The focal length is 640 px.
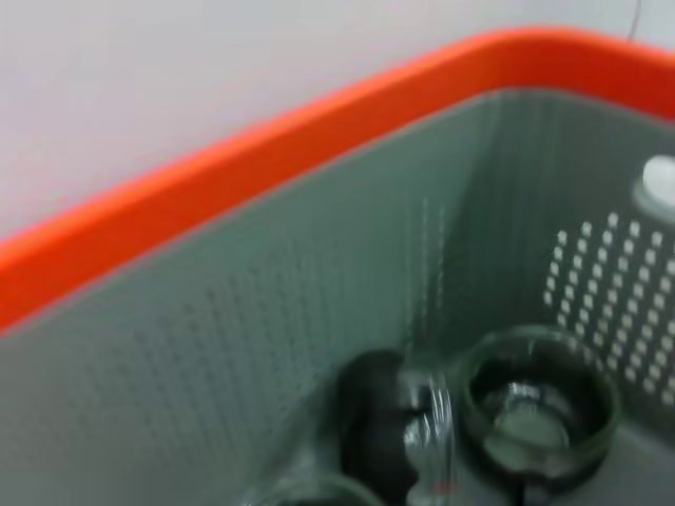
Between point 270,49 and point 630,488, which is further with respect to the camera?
point 630,488

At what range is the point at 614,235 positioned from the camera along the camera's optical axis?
0.944ft

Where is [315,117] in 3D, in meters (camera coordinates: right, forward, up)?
(-0.005, 0.233, 0.051)

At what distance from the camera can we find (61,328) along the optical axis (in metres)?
0.209

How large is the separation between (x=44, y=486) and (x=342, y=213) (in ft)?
0.500

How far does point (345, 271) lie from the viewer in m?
0.283

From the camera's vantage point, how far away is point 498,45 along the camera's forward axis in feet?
0.876

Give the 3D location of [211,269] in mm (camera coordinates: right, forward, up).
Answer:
(-44, 237, -4)

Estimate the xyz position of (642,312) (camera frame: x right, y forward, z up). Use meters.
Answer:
(0.143, 0.296, -0.025)

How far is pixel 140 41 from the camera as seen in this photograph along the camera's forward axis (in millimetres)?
198

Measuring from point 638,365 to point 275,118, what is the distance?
212 millimetres

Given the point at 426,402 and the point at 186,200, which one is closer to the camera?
the point at 186,200

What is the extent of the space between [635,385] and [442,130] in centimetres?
16.5

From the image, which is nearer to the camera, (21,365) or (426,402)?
(21,365)

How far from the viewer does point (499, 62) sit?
0.271 metres

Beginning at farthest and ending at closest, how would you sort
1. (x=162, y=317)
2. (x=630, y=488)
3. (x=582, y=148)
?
(x=630, y=488)
(x=582, y=148)
(x=162, y=317)

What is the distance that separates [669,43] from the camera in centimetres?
42.7

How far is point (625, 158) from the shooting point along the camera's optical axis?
26.7cm

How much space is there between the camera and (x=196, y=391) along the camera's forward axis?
10.48 inches

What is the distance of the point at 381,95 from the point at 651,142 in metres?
0.109

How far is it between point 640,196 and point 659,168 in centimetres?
1.7

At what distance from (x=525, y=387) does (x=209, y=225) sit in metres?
0.199

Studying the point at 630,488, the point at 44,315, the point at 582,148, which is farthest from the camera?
the point at 630,488
